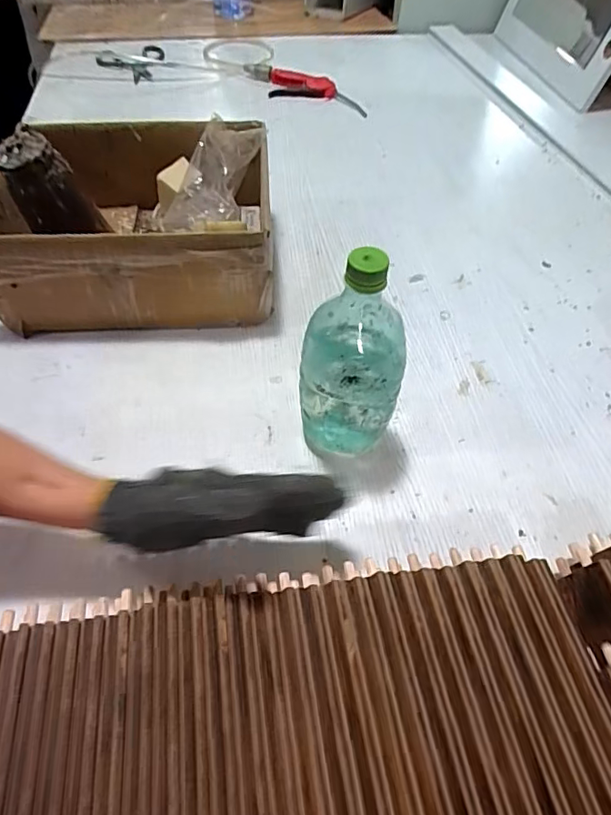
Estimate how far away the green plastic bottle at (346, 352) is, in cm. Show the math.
Opposite edges: (353, 249), (353, 456)
Real size ≈ 17.9 cm
Size in pixels = 456 - 249 = 207 px
Focal length ≈ 520 px
Distance from the camera = focal length * real size / size in pixels = 520 * 17.9 / 207 = 45.0 cm
